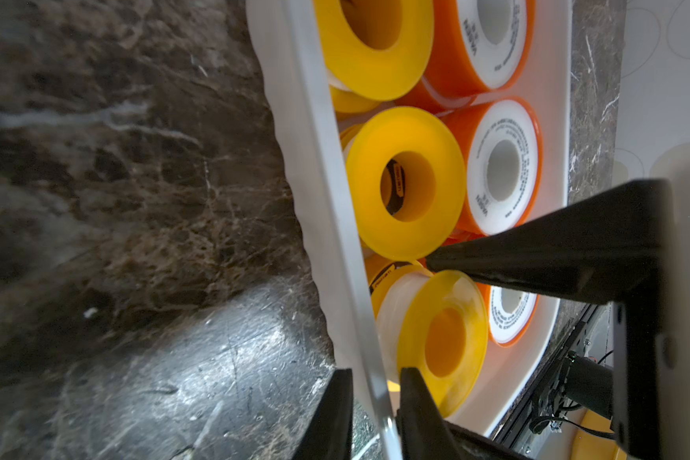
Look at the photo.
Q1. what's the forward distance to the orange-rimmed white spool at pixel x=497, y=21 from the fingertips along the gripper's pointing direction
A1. I'd say 0.102 meters.

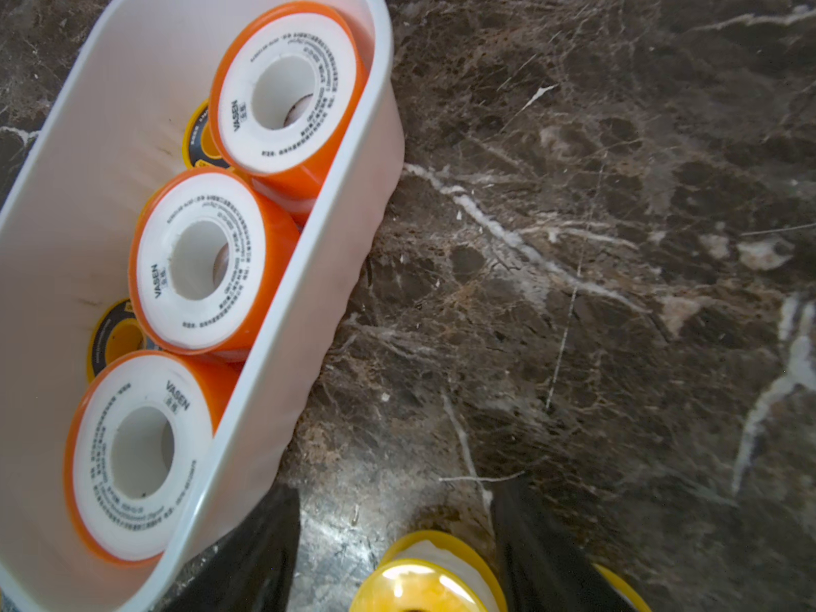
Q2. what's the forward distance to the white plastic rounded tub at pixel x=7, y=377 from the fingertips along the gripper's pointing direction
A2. I'd say 0.073 meters.

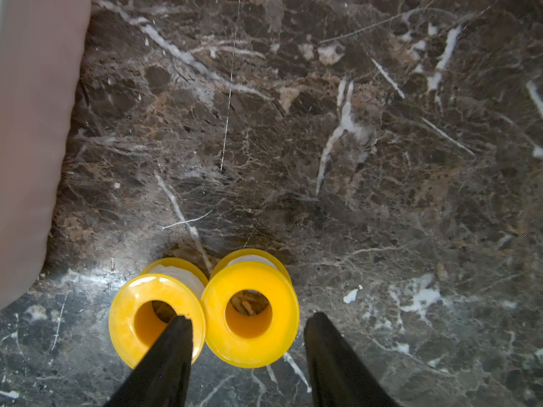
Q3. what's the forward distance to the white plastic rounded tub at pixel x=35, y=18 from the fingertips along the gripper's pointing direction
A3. I'd say 0.067 meters.

